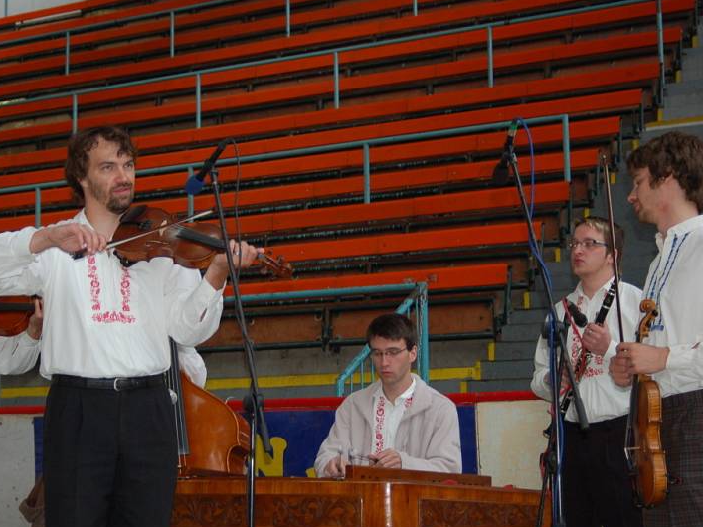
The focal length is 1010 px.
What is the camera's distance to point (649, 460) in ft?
8.90

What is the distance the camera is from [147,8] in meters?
12.9

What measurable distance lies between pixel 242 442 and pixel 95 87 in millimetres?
8499

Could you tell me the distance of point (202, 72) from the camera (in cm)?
1028

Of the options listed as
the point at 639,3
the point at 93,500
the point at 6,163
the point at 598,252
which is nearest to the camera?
the point at 93,500

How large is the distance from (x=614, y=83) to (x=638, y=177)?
5697mm

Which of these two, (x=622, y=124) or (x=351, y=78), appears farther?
(x=351, y=78)

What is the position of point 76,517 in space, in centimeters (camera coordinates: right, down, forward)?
(-78, 72, 287)

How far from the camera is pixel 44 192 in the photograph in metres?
9.97

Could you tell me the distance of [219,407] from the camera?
12.4 ft

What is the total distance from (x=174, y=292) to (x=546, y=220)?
4.68m

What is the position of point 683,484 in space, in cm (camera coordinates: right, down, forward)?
(90, 60, 271)

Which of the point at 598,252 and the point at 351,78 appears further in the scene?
the point at 351,78

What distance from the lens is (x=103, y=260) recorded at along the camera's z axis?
10.3 feet

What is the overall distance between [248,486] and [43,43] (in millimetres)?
11512

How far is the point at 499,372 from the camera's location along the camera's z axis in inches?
261

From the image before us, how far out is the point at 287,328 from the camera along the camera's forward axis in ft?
25.4

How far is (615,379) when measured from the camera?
301 cm

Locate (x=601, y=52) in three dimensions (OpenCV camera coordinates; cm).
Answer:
(221, -187, 887)

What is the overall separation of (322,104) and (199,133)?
4.15 ft

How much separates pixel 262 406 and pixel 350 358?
446 centimetres

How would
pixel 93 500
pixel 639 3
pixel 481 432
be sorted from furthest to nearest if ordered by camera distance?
pixel 639 3
pixel 481 432
pixel 93 500

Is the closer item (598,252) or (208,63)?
(598,252)
